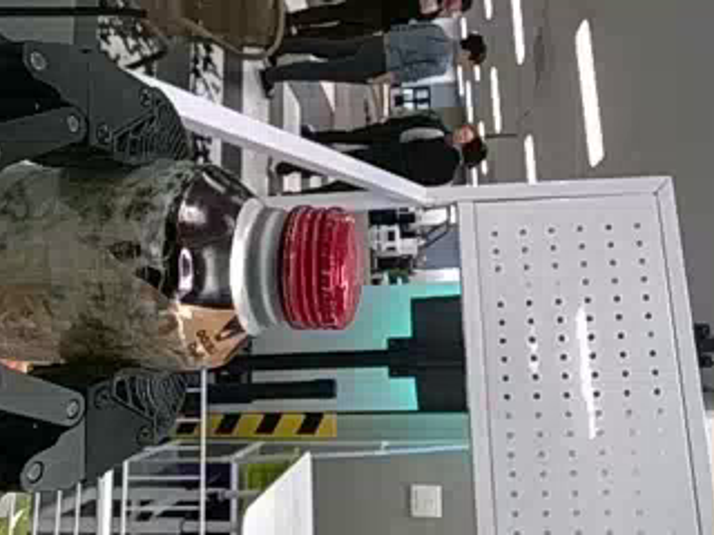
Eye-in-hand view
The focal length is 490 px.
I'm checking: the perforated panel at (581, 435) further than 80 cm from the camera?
No
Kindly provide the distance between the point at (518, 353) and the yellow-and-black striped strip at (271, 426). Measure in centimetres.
Approx. 178.6 cm
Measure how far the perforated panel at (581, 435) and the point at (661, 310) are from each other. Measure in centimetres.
Approx. 12.6 cm
